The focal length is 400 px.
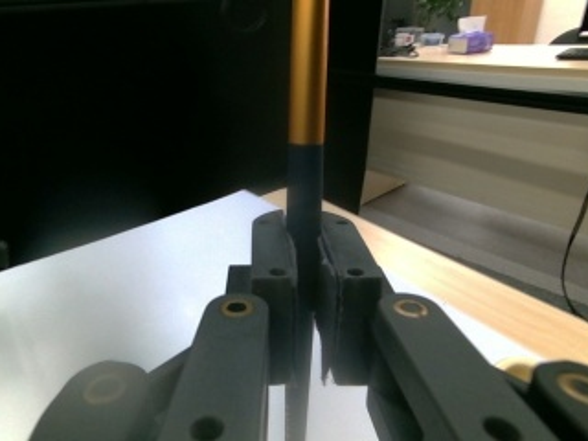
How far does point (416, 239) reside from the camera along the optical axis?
5.902ft

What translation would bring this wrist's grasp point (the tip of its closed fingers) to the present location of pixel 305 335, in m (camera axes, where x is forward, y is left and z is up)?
(-0.015, -0.003, -0.022)

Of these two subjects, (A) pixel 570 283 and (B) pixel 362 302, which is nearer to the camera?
(B) pixel 362 302

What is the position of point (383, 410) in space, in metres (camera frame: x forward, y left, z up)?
(0.071, -0.015, -0.033)

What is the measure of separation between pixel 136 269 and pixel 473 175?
1.347 meters

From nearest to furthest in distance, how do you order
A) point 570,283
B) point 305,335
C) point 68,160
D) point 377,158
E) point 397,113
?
1. point 305,335
2. point 68,160
3. point 570,283
4. point 397,113
5. point 377,158

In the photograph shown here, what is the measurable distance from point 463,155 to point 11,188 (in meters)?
1.423

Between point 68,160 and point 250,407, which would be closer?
point 250,407

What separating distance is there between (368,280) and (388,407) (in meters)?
0.022

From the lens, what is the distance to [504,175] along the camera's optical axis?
4.671ft

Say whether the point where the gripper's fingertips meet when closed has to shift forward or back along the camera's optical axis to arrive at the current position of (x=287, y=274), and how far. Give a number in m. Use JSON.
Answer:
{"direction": "back", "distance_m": 0.036}

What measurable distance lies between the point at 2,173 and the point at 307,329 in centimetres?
90.5

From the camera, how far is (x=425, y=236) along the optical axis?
1813 millimetres

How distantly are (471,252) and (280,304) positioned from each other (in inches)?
69.13

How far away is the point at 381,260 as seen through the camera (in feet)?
1.729

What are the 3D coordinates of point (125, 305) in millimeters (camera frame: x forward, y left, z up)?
(432, 188, -95)

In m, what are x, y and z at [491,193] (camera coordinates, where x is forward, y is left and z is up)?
(1.483, -0.705, 0.096)

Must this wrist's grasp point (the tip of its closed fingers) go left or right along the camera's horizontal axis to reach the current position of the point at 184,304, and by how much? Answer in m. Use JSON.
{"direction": "left", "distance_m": 0.121}

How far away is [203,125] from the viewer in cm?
103.5

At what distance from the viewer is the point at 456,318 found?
402 millimetres

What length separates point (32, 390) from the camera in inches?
13.17

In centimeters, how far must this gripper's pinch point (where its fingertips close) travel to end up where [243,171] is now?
106.8

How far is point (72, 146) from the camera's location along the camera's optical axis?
0.839 meters

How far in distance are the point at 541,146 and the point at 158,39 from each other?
117.7 cm

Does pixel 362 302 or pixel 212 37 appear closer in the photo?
pixel 362 302

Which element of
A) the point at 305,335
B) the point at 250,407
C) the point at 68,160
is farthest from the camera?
the point at 68,160

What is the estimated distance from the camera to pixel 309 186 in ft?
0.302
